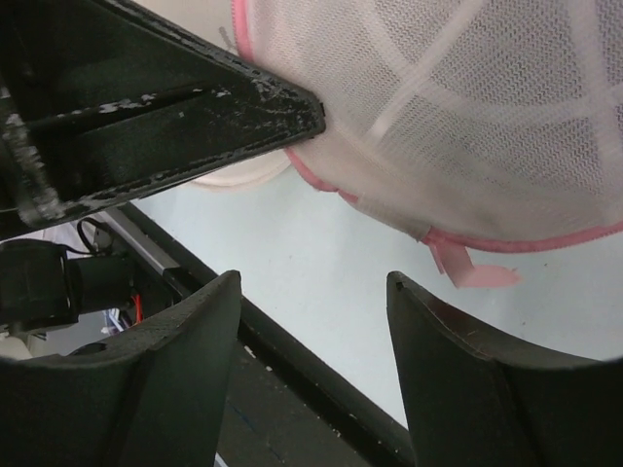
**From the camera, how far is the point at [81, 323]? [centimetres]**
Approx. 57.0 centimeters

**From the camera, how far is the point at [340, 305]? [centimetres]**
Approx. 27.4 centimeters

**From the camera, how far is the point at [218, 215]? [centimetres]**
Approx. 35.7 centimeters

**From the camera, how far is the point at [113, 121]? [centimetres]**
Approx. 10.7 centimeters

